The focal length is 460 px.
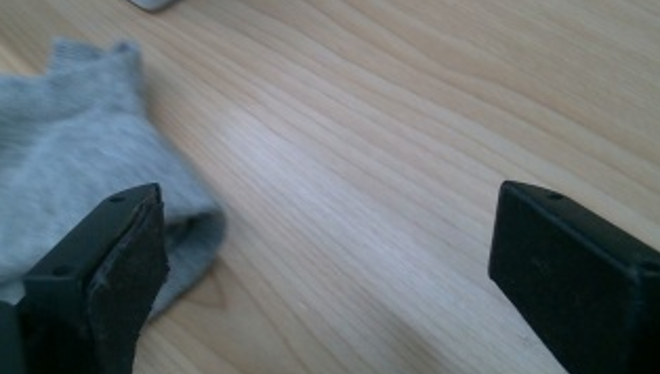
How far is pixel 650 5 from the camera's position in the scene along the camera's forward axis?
0.20m

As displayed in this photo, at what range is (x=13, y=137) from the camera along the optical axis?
12.9 cm

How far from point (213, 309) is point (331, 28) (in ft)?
0.40

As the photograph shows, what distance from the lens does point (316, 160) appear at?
15.5 cm

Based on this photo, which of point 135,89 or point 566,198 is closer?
point 566,198

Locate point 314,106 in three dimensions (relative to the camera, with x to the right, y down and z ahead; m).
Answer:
(-0.006, -0.030, 0.167)

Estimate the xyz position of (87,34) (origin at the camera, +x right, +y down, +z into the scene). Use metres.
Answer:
(-0.101, -0.063, 0.180)

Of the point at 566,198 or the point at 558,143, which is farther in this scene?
the point at 558,143

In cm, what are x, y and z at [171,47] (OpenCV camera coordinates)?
(-6.4, -5.7, 17.8)

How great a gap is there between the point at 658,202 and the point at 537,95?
5.2 cm

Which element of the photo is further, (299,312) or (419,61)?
(419,61)

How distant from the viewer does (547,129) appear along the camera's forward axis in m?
0.17

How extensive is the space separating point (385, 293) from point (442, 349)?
0.068 feet

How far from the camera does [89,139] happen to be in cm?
12.7

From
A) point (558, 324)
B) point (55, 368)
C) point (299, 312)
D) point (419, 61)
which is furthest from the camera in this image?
point (419, 61)

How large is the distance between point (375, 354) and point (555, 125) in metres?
0.10

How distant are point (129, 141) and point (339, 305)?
75 mm

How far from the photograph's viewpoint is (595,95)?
0.581 ft

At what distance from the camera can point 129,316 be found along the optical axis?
7.0 cm

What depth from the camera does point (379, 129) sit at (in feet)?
0.54

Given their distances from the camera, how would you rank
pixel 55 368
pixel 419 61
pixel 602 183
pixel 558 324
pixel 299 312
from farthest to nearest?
pixel 419 61
pixel 602 183
pixel 299 312
pixel 558 324
pixel 55 368

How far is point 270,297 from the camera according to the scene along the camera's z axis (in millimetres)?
131

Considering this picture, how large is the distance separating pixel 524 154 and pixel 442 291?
0.06 m
